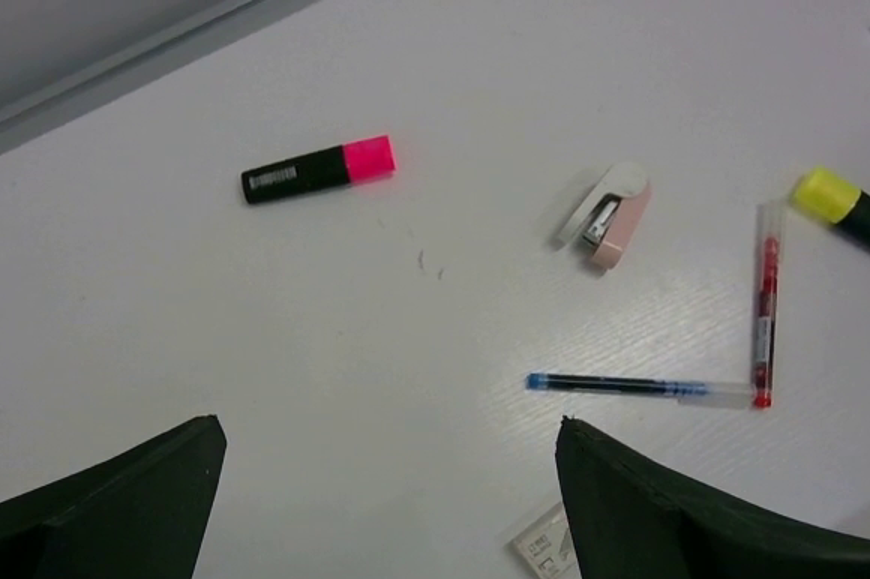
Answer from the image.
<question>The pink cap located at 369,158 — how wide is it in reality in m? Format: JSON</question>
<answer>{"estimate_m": 0.032}</answer>
